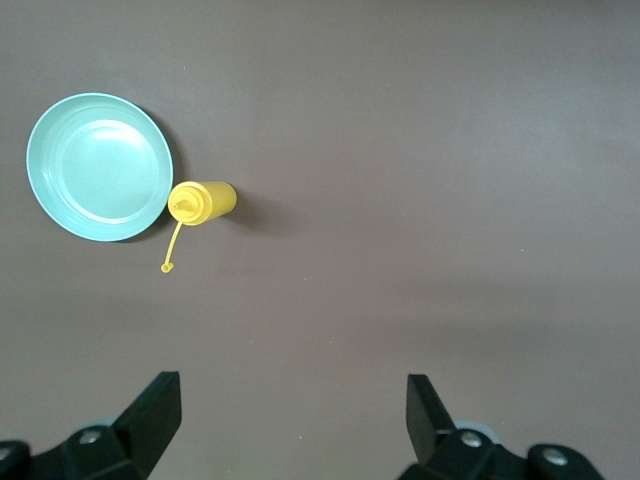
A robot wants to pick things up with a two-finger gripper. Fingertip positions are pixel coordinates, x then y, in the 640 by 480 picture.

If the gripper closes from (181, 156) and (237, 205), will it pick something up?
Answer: No

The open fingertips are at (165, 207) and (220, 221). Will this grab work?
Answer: Yes

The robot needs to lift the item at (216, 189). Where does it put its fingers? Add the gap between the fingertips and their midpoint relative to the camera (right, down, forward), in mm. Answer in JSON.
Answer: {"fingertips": [[157, 201], [227, 222]], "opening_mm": 81, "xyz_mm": [-146, -34, 432]}

